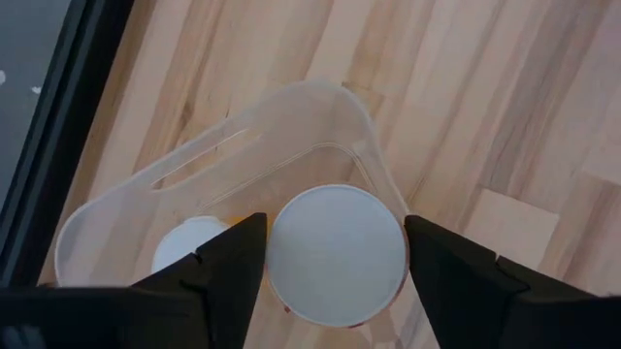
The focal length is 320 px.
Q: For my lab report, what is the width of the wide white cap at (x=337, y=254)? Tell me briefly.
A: Around 44 millimetres across.
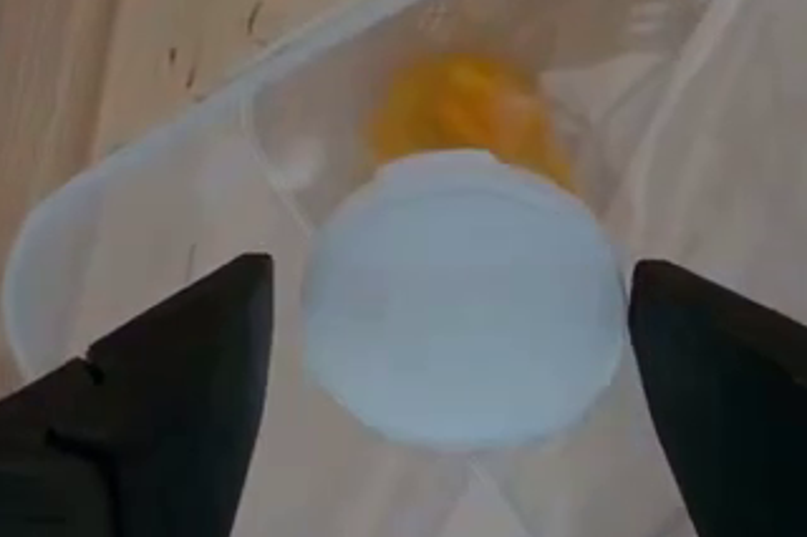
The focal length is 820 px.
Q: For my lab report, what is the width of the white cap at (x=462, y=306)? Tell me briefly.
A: Around 40 millimetres across.
